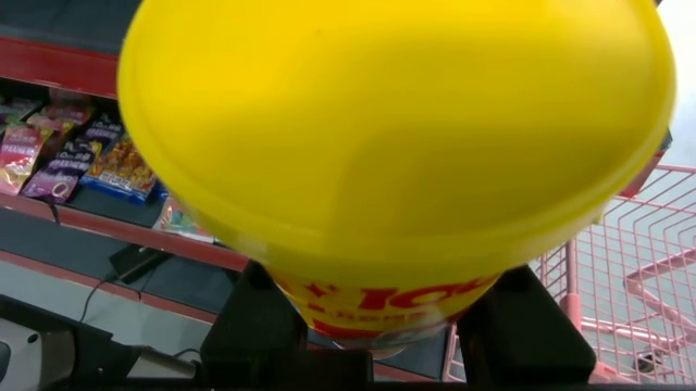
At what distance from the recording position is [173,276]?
3.509 ft

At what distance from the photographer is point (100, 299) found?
1.122 m

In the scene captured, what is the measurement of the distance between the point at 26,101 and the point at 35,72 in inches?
29.71

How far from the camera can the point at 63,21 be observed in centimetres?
36.2

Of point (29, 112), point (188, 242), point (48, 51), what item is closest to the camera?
point (48, 51)

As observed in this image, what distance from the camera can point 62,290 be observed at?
1148mm

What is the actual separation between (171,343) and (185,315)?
89mm

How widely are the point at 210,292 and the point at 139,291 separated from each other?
216 mm

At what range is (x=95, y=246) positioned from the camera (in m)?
1.122

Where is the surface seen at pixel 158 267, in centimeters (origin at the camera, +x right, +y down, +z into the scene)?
(-57.6, 22.0, 108.5)

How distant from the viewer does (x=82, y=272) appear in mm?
1092

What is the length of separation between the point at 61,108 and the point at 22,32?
0.647 metres

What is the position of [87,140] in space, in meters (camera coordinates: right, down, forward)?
(-0.598, -0.128, 0.818)

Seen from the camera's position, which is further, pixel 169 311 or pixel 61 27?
pixel 169 311

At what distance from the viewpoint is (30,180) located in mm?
768

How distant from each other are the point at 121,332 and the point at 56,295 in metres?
0.278

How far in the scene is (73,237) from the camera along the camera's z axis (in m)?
1.146

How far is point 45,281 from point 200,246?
871mm

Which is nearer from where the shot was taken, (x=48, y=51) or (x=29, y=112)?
(x=48, y=51)

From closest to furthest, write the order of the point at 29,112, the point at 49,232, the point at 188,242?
the point at 188,242 < the point at 29,112 < the point at 49,232

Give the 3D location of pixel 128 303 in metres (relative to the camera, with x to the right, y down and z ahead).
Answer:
(-0.679, 0.336, 1.106)

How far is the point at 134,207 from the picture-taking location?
0.723 meters
